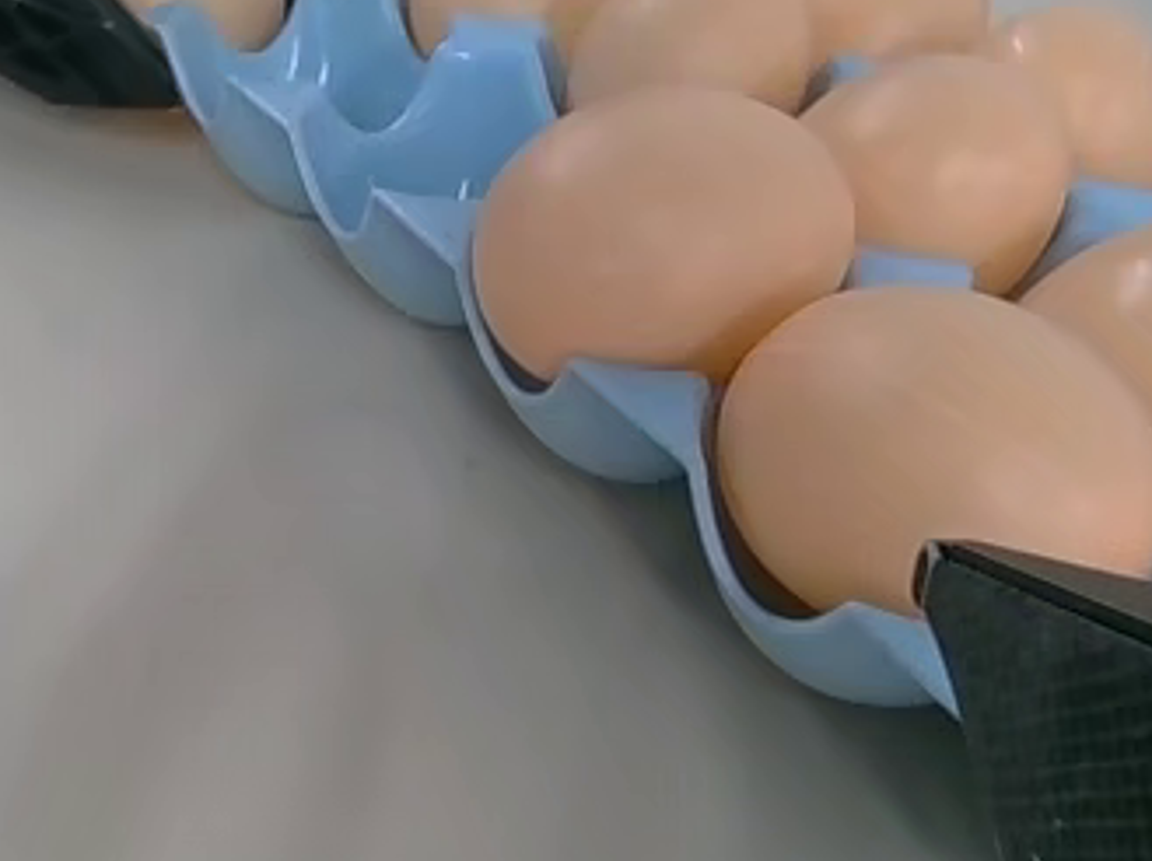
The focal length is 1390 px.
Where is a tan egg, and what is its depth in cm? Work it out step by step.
Pixel: (908, 414)
Opposite edges: (719, 479), (1140, 409)
Apparent span = sqrt((1140 - 719)^2 + (479 - 409)^2) = 427 px
Real span: about 4.6 cm
Depth = focal length * real span / apparent span = 1390 * 4.6 / 427 = 15.0 cm
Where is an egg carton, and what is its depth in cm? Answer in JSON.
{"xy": [362, 134], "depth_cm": 23.9}
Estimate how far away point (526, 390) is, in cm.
18.6
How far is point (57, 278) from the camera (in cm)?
23.9
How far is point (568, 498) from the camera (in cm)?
20.2
